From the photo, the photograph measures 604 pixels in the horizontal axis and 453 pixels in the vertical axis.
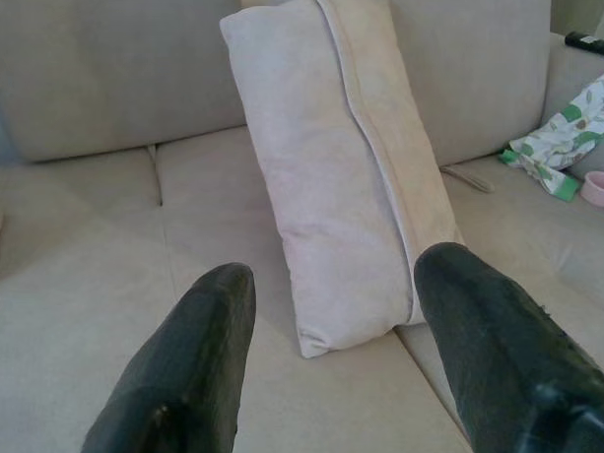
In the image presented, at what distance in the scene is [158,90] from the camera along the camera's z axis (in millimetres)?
933

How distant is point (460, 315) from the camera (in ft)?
0.262

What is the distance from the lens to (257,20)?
0.576 metres

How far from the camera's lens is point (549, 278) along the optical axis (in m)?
0.651

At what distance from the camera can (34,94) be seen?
860 mm

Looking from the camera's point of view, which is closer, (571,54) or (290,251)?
(290,251)

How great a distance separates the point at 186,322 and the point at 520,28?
0.989 metres

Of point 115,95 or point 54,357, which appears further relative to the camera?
point 115,95

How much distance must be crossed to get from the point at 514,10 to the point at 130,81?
83.5 cm

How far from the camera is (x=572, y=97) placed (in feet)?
2.849

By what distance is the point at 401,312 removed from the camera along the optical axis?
501mm

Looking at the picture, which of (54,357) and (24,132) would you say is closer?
(54,357)

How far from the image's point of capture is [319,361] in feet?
1.710

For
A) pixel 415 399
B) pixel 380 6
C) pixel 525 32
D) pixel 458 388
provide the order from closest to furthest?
pixel 458 388
pixel 415 399
pixel 380 6
pixel 525 32

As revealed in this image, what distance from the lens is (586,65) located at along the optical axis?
0.884 metres

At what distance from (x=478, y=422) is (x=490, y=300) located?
0.072 feet

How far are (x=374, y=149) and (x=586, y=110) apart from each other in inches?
23.90

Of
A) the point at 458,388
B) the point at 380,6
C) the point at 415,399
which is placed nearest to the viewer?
the point at 458,388

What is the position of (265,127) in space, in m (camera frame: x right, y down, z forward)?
(-0.051, -0.137, 0.559)

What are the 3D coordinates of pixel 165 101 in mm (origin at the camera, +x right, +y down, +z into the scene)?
(-328, -297, 951)

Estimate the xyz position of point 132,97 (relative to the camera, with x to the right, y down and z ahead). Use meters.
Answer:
(-0.394, -0.298, 0.922)

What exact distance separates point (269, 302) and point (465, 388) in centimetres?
53.0

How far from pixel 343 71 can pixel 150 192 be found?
506 millimetres
